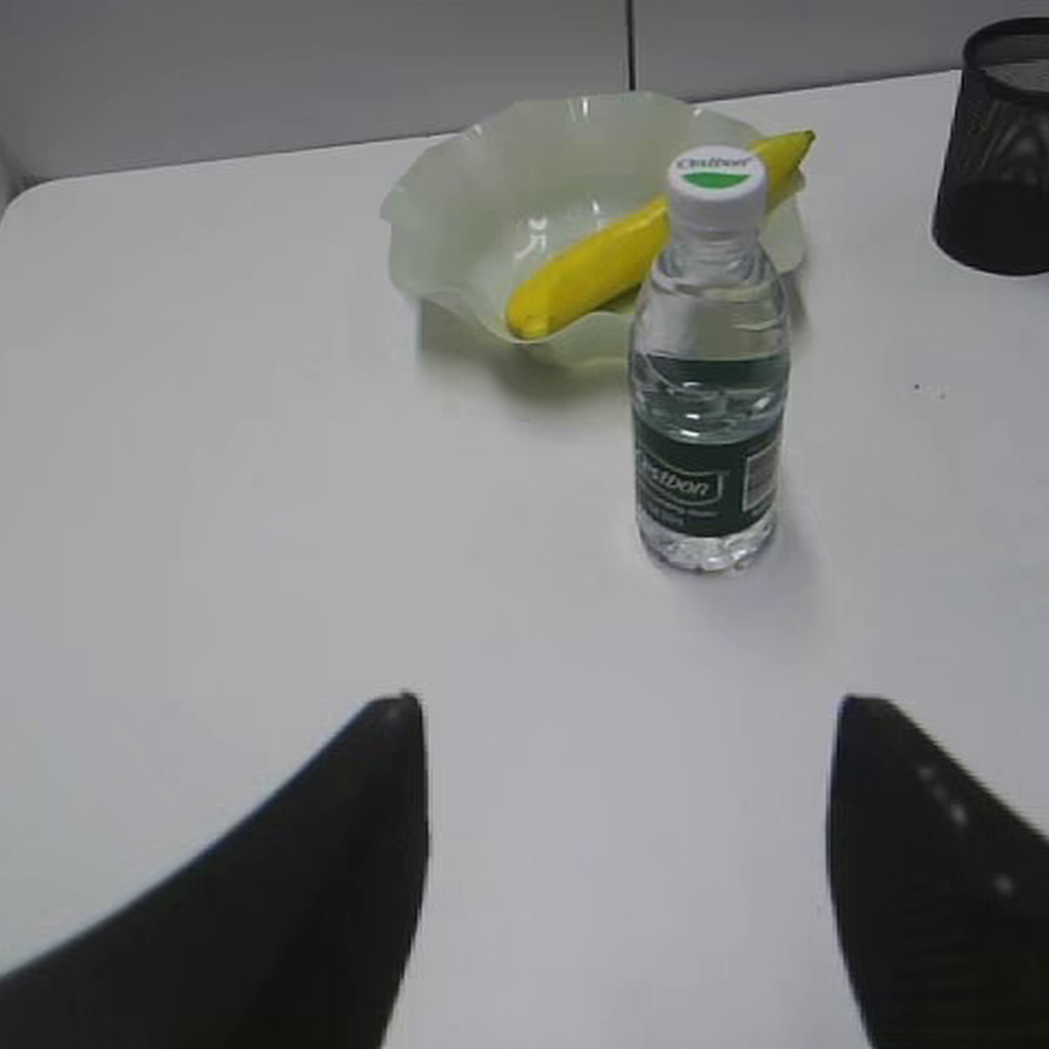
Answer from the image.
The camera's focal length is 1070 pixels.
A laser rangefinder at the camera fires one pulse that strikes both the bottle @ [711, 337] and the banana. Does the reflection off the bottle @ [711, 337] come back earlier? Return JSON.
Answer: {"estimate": "yes"}
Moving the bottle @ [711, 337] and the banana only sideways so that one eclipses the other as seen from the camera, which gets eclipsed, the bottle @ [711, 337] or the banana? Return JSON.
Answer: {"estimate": "the banana"}
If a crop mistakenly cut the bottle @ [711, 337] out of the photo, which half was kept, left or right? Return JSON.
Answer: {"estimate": "left"}
